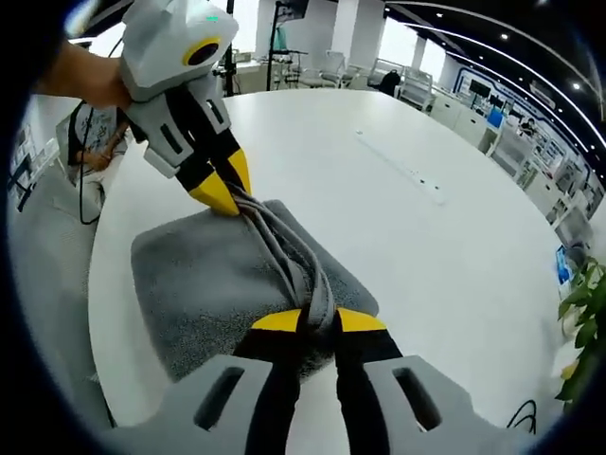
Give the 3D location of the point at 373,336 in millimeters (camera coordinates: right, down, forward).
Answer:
(28, 54, 79)

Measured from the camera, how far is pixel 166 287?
0.406ft

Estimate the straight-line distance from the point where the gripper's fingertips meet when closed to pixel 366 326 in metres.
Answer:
0.042

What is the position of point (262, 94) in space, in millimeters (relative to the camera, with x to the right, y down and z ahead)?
(-195, -486, 638)

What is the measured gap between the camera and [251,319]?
0.119m

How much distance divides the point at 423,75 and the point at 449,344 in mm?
2969

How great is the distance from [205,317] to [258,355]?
0.248ft

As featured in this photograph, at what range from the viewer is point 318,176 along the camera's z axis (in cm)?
30.4

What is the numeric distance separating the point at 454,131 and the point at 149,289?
2.786 meters

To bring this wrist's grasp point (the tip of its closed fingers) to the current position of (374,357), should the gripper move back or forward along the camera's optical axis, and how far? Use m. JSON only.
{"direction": "back", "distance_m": 0.065}

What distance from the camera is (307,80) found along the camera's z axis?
8.242 feet

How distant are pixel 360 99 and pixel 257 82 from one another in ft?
5.632

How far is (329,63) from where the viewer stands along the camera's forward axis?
2.607 metres

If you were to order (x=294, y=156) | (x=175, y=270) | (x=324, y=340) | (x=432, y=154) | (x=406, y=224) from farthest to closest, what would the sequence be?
(x=432, y=154) → (x=294, y=156) → (x=406, y=224) → (x=175, y=270) → (x=324, y=340)

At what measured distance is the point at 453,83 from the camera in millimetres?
4184

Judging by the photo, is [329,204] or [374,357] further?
[329,204]

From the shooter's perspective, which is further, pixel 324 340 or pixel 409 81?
pixel 409 81

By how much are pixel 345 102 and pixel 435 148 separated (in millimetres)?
360

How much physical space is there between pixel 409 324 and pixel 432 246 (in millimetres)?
116

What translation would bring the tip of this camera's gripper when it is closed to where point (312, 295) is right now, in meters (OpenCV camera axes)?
(-0.012, -0.006, 0.001)

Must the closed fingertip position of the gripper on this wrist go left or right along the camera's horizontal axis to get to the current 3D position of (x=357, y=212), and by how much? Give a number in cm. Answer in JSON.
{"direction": "right", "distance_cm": 4.6}

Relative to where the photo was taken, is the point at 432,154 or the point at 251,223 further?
the point at 432,154

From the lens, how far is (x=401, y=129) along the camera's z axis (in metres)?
0.515

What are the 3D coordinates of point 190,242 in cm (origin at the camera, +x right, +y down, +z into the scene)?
(-11.1, 1.9, 15.6)

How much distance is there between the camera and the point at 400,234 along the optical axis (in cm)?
24.3

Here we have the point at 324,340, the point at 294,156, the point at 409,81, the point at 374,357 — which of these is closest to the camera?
the point at 374,357

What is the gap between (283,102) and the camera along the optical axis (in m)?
0.560
